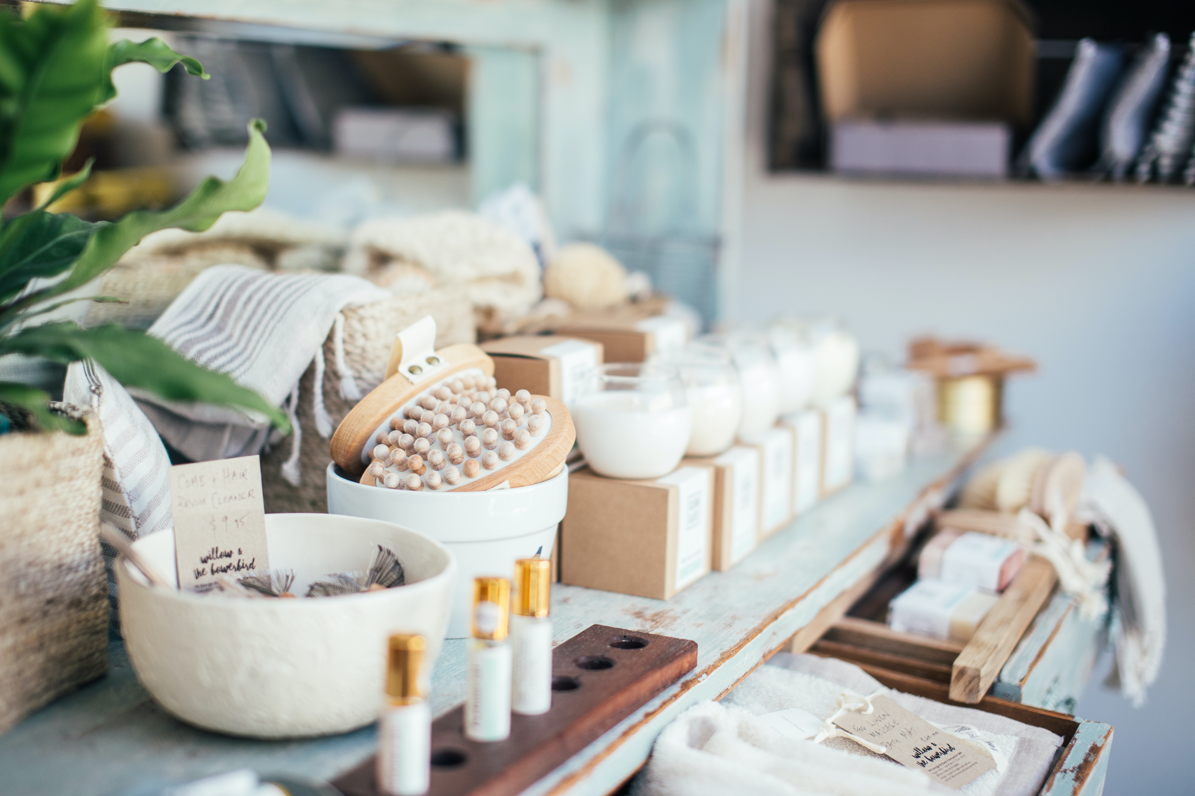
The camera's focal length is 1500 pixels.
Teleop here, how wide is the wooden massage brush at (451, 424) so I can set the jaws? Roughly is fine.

~0.08 m

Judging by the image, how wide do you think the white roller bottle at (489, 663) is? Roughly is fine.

~0.02 m

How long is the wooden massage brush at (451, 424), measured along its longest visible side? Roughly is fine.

~0.13 m

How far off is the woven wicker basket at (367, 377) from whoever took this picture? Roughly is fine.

~0.94 m

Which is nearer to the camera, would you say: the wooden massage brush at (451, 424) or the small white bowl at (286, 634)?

The small white bowl

